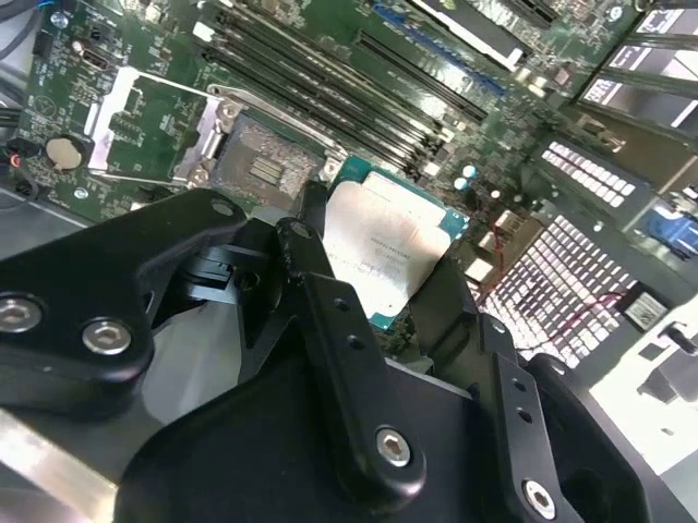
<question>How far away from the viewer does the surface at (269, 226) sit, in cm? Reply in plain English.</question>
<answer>The surface at (269, 226) lies at roughly 11.9 centimeters from the camera.</answer>
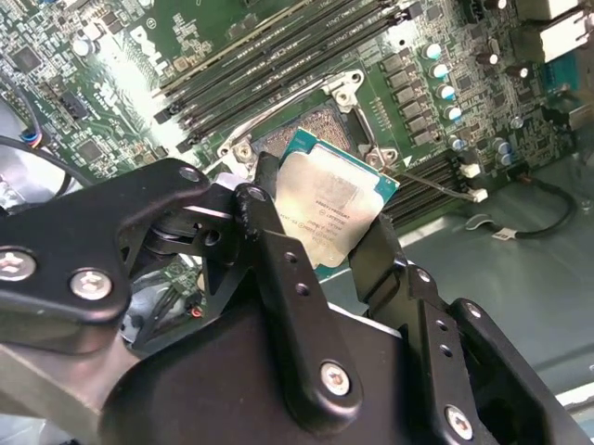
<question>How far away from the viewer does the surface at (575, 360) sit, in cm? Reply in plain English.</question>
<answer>The surface at (575, 360) lies at roughly 15.8 centimeters from the camera.</answer>
